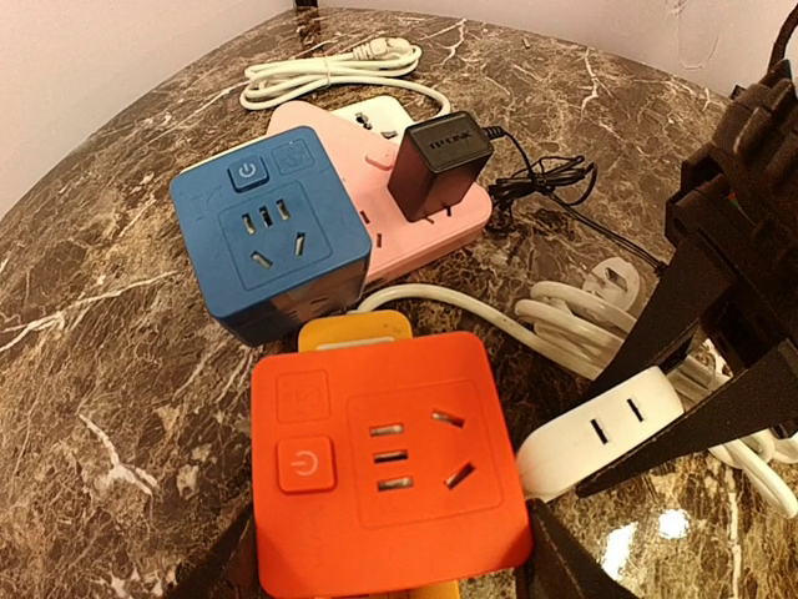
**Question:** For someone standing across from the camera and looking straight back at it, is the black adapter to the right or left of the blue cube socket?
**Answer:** left

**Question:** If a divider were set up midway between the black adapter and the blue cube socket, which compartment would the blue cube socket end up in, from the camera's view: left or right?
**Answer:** left

